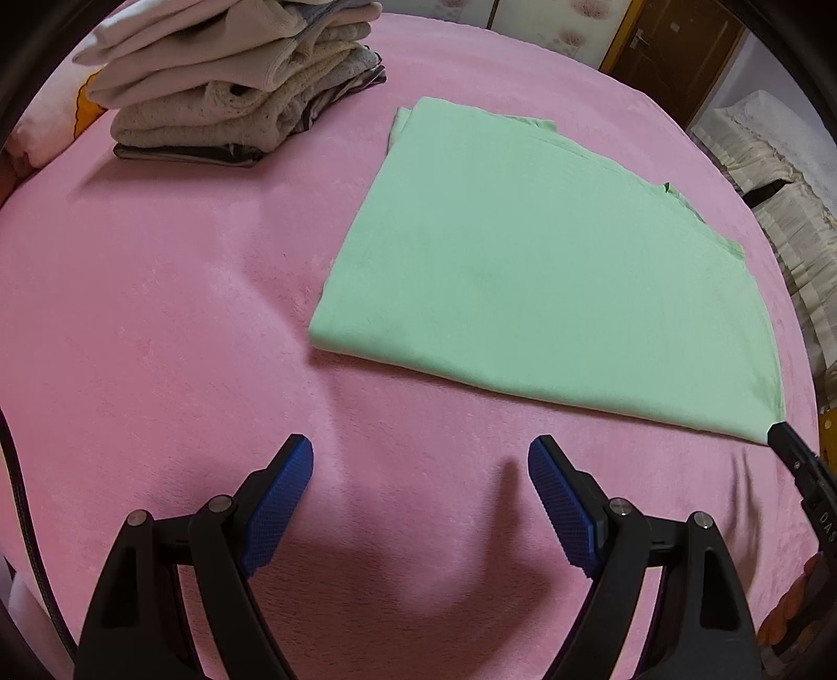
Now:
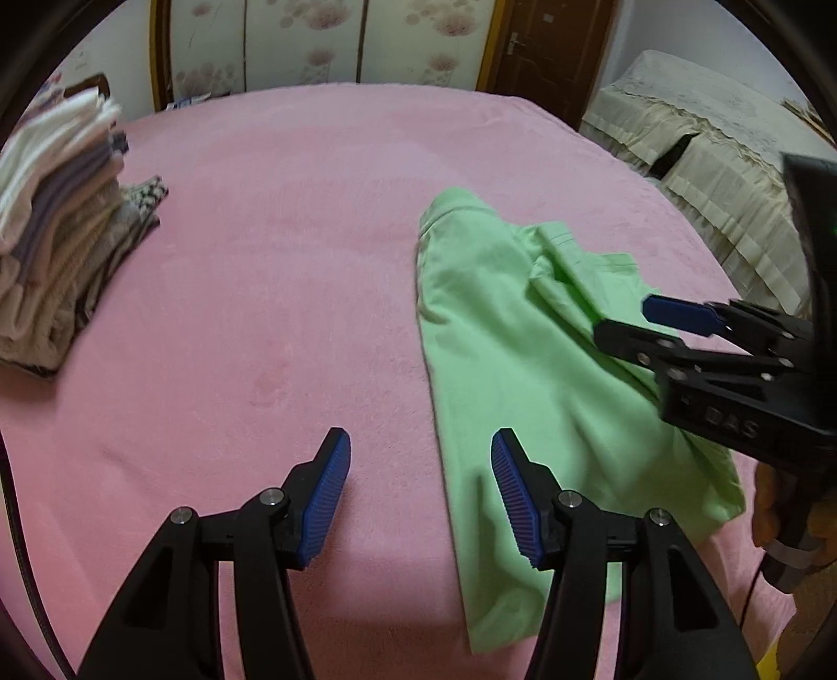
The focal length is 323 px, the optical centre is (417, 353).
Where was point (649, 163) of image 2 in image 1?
[744, 191]
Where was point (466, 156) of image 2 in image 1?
[633, 132]
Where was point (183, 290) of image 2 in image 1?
[469, 131]
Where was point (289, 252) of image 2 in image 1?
[555, 145]
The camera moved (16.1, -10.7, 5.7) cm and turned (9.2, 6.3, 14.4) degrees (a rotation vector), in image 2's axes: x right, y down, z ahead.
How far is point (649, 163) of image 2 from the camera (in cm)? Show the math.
Match in image 1: (744, 191)
Lens distortion: too large to triangulate
Depth by eye: about 86.6 cm
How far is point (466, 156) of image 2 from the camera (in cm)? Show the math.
Match in image 1: (633, 132)
Lens distortion: too large to triangulate
Depth by eye: about 40.9 cm
